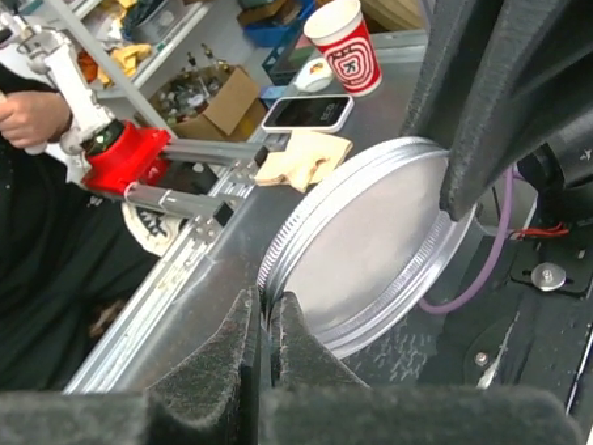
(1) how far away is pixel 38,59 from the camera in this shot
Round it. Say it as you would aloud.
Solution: thirty-four inches
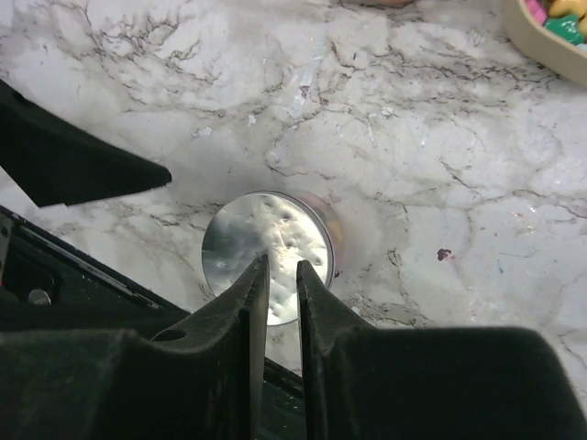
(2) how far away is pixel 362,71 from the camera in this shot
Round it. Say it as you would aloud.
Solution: ten inches
